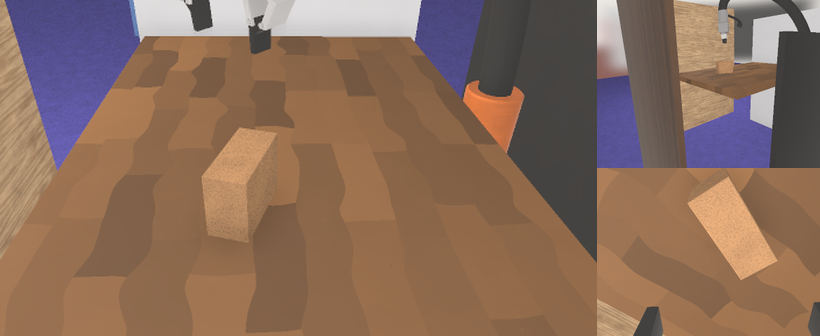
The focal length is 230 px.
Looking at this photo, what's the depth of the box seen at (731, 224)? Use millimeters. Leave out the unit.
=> 217
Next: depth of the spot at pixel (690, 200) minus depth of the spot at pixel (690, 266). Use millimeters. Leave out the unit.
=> -116
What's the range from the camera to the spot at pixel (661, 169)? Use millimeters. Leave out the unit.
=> 265
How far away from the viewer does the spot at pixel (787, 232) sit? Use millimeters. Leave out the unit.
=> 300
